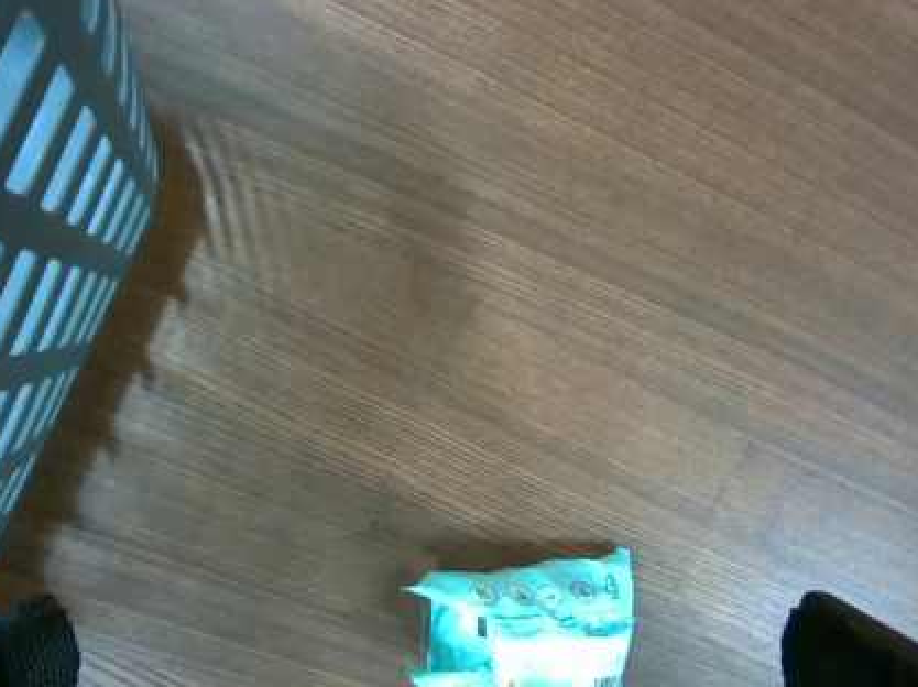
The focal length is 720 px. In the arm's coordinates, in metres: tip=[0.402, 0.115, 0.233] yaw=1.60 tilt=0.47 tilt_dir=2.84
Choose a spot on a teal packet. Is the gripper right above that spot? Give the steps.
Teal packet: at (527, 644)
Going straight down, the gripper lands at: (347, 442)
Offset right in the image ≈ 0.078 m
Offset up in the image ≈ -0.085 m
Image right, in the arm's axes = (cos(yaw), sin(yaw)) = (cos(1.60), sin(1.60)) = (-0.029, 1.000)
Image up, in the arm's axes = (-sin(yaw), cos(yaw)) = (-1.000, -0.029)
Move = offset right * image right + offset up * image up = 0.078 * (-0.029, 1.000) + (-0.085) * (-1.000, -0.029) = (0.083, 0.080) m
Target = tip + move = (0.402, 0.115) + (0.083, 0.080) = (0.485, 0.195) m
Length of the move = sqrt(0.083^2 + 0.080^2) = 0.115 m
Lined up (within 0.02 m)? 0.115 >= 0.02, so no
